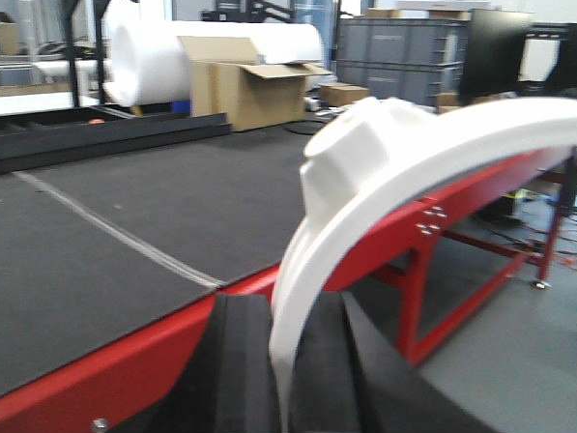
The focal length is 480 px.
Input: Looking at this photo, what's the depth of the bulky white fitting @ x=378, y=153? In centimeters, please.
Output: I'd say 9.2 centimeters.
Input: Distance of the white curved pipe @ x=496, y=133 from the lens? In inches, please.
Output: 3.3 inches, roughly.
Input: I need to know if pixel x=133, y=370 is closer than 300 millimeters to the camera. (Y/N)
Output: N
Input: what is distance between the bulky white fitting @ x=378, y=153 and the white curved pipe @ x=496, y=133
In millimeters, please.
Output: roughly 21 millimeters
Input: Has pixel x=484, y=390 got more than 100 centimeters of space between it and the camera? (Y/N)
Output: Y
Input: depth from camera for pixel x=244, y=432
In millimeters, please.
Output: Depth: 76 millimeters.
